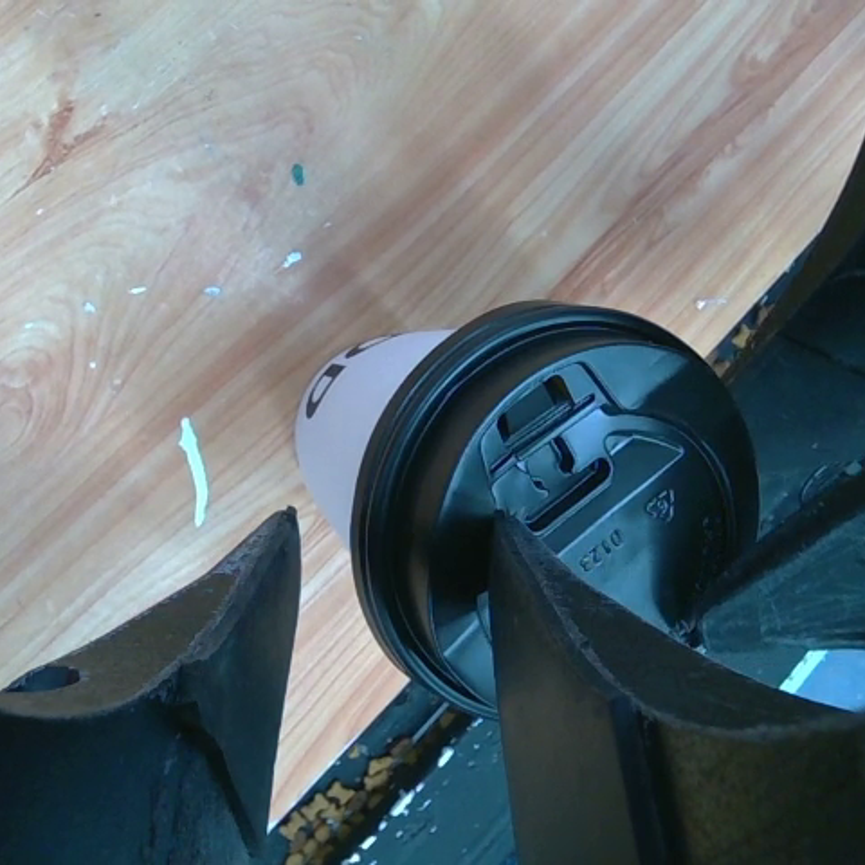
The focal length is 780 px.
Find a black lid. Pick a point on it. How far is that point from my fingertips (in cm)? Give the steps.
Where the fingertips would meet: pixel (392, 531), depth ≈ 14.9 cm
Black lid: pixel (563, 418), depth ≈ 14.3 cm
Forward = object depth − fingertip depth = 14.3 − 14.9 = -0.6 cm
Right of the fingertips ≈ 3.1 cm
Down from the fingertips ≈ -2.1 cm
Distance = √(forward² + right² + down²) = √((-0.6)² + 3.1² + (-2.1)²) = 3.8 cm
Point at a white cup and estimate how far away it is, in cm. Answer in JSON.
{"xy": [350, 391], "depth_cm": 20.5}
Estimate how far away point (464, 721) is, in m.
0.30
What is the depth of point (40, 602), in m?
0.23
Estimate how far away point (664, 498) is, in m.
0.15
